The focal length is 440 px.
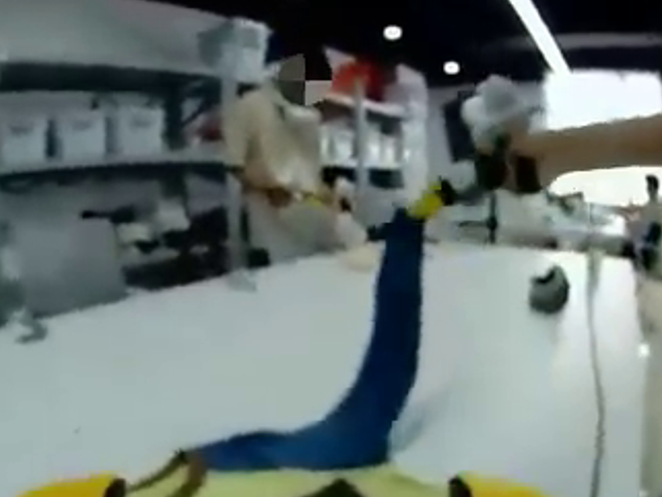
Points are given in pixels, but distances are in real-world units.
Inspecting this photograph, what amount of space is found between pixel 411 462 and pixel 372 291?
457 millimetres

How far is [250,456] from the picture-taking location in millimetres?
345

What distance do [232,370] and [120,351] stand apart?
0.177 m

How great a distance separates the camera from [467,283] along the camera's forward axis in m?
0.828

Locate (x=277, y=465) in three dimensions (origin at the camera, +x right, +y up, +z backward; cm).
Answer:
(-4.3, -18.2, -33.6)

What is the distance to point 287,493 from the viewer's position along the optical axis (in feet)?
0.994

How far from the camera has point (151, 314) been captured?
0.696m

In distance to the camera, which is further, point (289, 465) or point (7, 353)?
point (7, 353)

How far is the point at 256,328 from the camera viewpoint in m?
0.633

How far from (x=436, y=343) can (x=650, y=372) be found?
1.027 ft

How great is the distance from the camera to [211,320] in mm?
670

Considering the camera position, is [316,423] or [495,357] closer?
[316,423]

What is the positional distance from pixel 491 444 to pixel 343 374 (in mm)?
199

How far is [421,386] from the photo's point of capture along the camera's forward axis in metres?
0.472

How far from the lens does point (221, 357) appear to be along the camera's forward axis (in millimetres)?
542

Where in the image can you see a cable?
(601, 423)

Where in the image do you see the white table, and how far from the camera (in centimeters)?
(31,392), 42.8 centimeters

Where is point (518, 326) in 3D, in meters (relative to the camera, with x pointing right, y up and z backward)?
(0.288, -0.113, -0.619)

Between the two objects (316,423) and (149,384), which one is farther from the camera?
(149,384)
